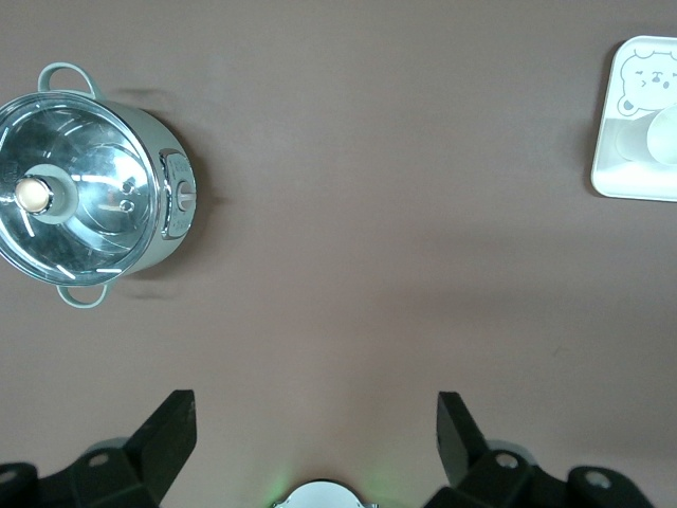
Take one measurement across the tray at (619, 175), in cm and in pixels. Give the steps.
Physical size ≈ 22.4 cm
Edge pixels: (633, 37), (633, 198)
Size in pixels = 198 - 37 = 161 px
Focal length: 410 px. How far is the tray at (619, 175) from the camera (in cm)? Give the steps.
Distance = focal length * physical size / size in pixels = 410 * 22.4 / 161 = 57.0 cm
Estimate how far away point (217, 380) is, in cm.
69.9
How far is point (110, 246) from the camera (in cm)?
56.9
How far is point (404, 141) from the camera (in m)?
0.61
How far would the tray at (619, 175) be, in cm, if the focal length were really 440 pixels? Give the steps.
Distance = focal length * physical size / size in pixels = 440 * 22.4 / 161 = 61.2 cm
